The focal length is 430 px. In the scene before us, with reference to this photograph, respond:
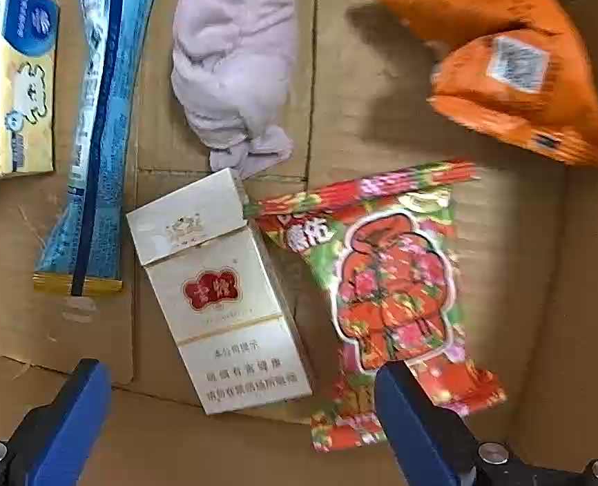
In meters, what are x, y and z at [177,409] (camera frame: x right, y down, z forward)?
(-0.061, 0.086, 0.201)

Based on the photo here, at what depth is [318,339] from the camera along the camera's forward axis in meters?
0.192

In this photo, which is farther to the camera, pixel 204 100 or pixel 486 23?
pixel 204 100

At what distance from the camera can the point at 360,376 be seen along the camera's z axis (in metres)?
0.155

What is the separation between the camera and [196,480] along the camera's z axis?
0.500ft

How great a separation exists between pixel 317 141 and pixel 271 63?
0.142ft

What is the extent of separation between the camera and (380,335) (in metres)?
0.155

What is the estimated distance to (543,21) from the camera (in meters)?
0.102

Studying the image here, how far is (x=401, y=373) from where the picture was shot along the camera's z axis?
10.5 cm

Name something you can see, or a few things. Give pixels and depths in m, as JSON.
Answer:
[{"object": "blue sachet", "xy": [103, 117], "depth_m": 0.163}, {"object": "red snack bag", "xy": [389, 296], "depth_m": 0.154}, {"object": "white cigarette pack", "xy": [224, 296], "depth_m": 0.184}]

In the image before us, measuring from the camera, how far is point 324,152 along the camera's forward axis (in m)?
0.179

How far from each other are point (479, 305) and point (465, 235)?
0.108ft

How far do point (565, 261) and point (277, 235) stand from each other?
5.12 inches

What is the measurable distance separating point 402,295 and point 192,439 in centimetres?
11.6

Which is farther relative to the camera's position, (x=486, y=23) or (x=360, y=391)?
(x=360, y=391)

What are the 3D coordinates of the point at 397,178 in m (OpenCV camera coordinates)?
(0.035, -0.022, 0.145)

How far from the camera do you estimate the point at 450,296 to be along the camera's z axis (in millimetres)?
153

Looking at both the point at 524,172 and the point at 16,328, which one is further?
the point at 16,328
